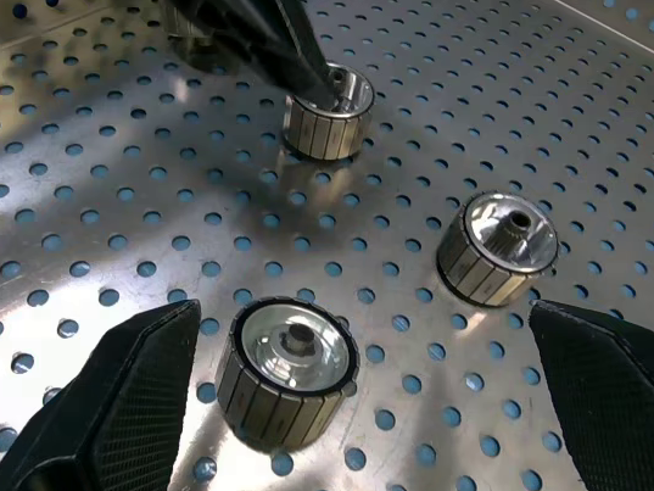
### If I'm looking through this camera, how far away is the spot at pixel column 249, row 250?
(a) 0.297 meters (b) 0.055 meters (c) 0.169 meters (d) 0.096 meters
c

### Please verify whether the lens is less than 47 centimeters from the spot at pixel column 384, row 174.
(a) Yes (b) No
a

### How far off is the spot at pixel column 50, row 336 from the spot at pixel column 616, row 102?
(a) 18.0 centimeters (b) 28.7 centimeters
b

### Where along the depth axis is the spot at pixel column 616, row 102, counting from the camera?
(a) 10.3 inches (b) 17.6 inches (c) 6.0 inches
a

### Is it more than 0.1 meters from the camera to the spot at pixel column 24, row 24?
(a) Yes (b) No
a

